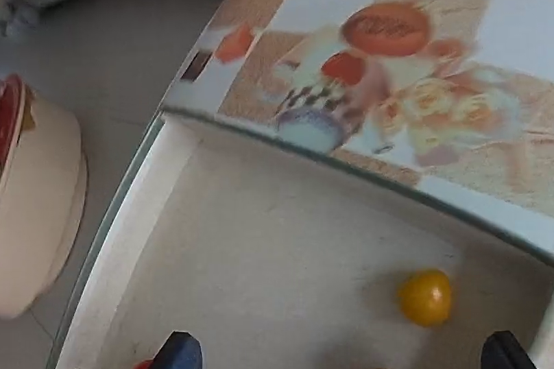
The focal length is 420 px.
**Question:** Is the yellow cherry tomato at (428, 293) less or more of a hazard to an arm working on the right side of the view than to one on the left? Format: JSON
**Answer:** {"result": "more"}

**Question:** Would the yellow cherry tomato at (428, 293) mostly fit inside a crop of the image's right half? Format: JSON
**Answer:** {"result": "yes"}

